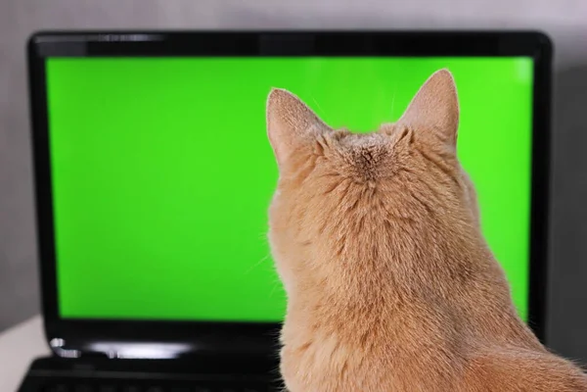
<question>Estimate how far from the lens the black laptop bezel is.</question>
<answer>approximately 73.4 cm</answer>
<question>What's the depth of the laptop lid in this frame?</question>
<answer>approximately 76.9 cm</answer>
<question>Verify: pixel (305, 116) has smaller depth from the camera than pixel (178, 240).</question>
<answer>yep</answer>
<question>distance camera pixel (107, 147)</question>
<answer>approximately 77.5 cm</answer>
<question>Work out how far pixel (215, 87) is from the camera's viewpoint.</question>
<answer>approximately 75.0 cm</answer>
